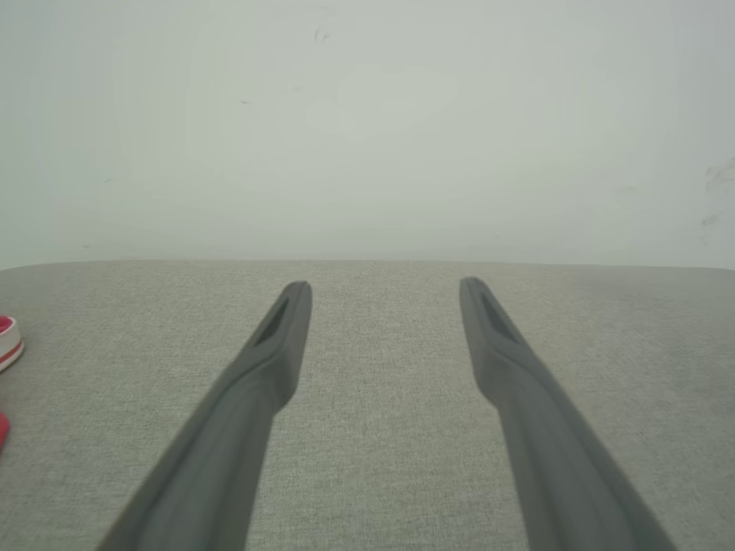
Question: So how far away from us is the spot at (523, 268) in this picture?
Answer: About 47.0 centimetres.

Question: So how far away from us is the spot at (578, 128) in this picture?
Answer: About 56.5 centimetres.

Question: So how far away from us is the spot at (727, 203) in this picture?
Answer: About 63.8 centimetres.

